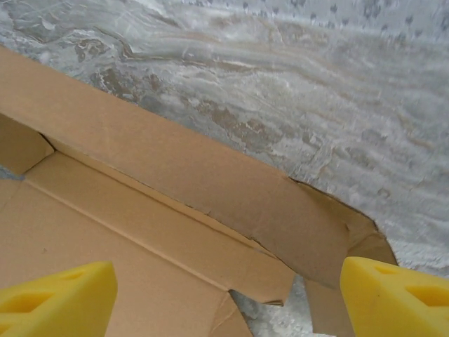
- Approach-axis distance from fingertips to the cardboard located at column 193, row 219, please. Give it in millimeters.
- 177 millimeters.
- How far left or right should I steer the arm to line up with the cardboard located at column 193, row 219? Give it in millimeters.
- 35 millimeters left.
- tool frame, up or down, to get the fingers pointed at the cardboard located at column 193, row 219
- Down.
